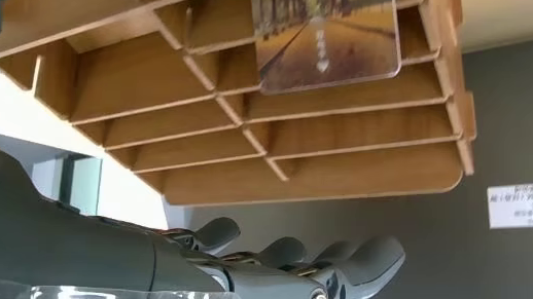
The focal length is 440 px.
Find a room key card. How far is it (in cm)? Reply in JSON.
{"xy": [327, 22], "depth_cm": 17.7}
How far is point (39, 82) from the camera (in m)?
0.237
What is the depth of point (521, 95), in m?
0.338
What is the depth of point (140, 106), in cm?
23.6
